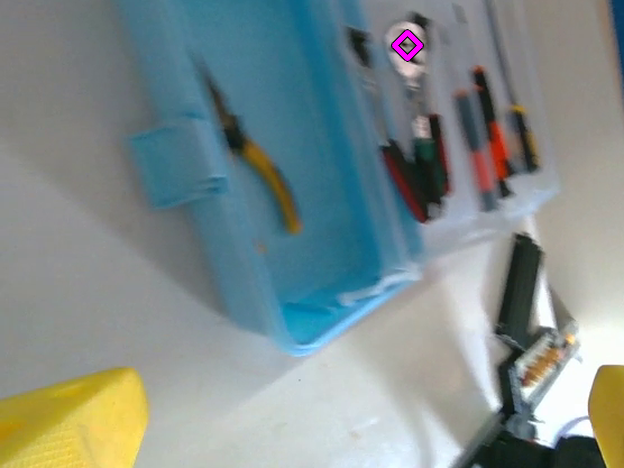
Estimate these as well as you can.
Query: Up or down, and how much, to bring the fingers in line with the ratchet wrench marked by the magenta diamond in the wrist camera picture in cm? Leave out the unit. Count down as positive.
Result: -5.1
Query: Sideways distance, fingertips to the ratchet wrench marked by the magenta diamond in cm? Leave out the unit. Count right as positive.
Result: +3.2
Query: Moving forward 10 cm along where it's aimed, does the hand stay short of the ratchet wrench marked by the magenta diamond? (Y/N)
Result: Y
